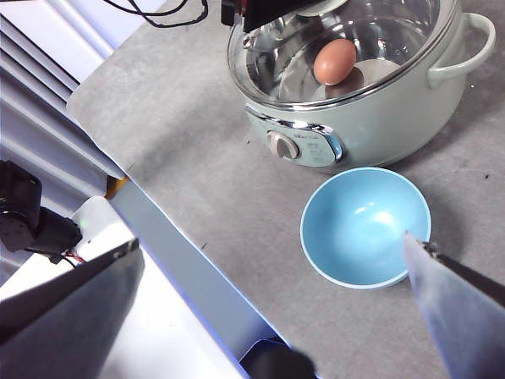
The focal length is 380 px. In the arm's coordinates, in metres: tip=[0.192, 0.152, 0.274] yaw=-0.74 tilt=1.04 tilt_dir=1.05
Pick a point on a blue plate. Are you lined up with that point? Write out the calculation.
Blue plate: pixel (365, 227)
Spot straight below the gripper: (377, 372)
Offset right in the image ~ 0.010 m, ignoring height (the point only appears left of the landing spot because of the viewpoint)
Offset up in the image ~ 0.133 m
Image right, in the arm's axes = (cos(yaw), sin(yaw)) = (cos(-0.74), sin(-0.74)) = (0.738, -0.674)
Image up, in the arm's axes = (-sin(yaw), cos(yaw)) = (0.674, 0.738)
Move = offset right * image right + offset up * image up = 0.010 * (0.738, -0.674) + 0.133 * (0.674, 0.738) = (0.097, 0.091) m
Target = tip + move = (0.192, 0.152) + (0.097, 0.091) = (0.289, 0.243) m
Length of the move = sqrt(0.097**2 + 0.091**2) = 0.133 m
Lined up (within 0.02 m)? 0.133 >= 0.02, so no
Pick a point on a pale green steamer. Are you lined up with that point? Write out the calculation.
Pale green steamer: pixel (386, 134)
Spot straight below the gripper: (377, 372)
Offset right in the image ~ 0.049 m
Offset up in the image ~ 0.187 m
Image right, in the arm's axes = (cos(yaw), sin(yaw)) = (cos(-0.74), sin(-0.74)) = (0.738, -0.674)
Image up, in the arm's axes = (-sin(yaw), cos(yaw)) = (0.674, 0.738)
Move = offset right * image right + offset up * image up = 0.049 * (0.738, -0.674) + 0.187 * (0.674, 0.738) = (0.162, 0.105) m
Target = tip + move = (0.192, 0.152) + (0.162, 0.105) = (0.354, 0.257) m
Length of the move = sqrt(0.162**2 + 0.105**2) = 0.193 m
Lined up (within 0.02 m)? 0.193 >= 0.02, so no
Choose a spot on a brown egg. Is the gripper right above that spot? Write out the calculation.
Brown egg: pixel (336, 61)
Spot straight below the gripper: (377, 372)
Offset right in the image ~ 0.012 m, ignoring height (the point only appears left of the landing spot because of the viewpoint)
Offset up in the image ~ 0.300 m
Image right, in the arm's axes = (cos(yaw), sin(yaw)) = (cos(-0.74), sin(-0.74)) = (0.738, -0.674)
Image up, in the arm's axes = (-sin(yaw), cos(yaw)) = (0.674, 0.738)
Move = offset right * image right + offset up * image up = 0.012 * (0.738, -0.674) + 0.300 * (0.674, 0.738) = (0.211, 0.213) m
Target = tip + move = (0.192, 0.152) + (0.211, 0.213) = (0.403, 0.365) m
Length of the move = sqrt(0.211**2 + 0.213**2) = 0.300 m
Lined up (within 0.02 m)? 0.300 >= 0.02, so no
